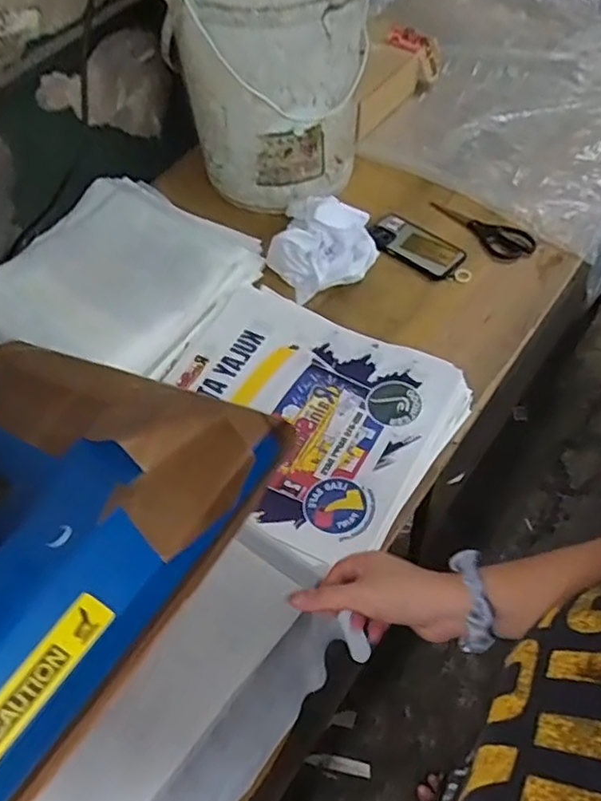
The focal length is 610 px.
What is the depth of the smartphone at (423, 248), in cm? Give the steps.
Opposite edges: (371, 223), (457, 270)
Physical span across the line of sight ~ 15.8 cm
Apparent span = sqrt((457 - 371)**2 + (270 - 223)**2) = 98 px
Depth = focal length * physical span / apparent span = 610 * 15.8 / 98 = 98.3 cm
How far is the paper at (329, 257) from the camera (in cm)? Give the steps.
Opposite edges: (265, 263), (369, 217)
Physical span across the line of sight ~ 17.5 cm
Apparent span = sqrt((369 - 265)**2 + (263 - 217)**2) = 114 px
Depth = focal length * physical span / apparent span = 610 * 17.5 / 114 = 93.6 cm
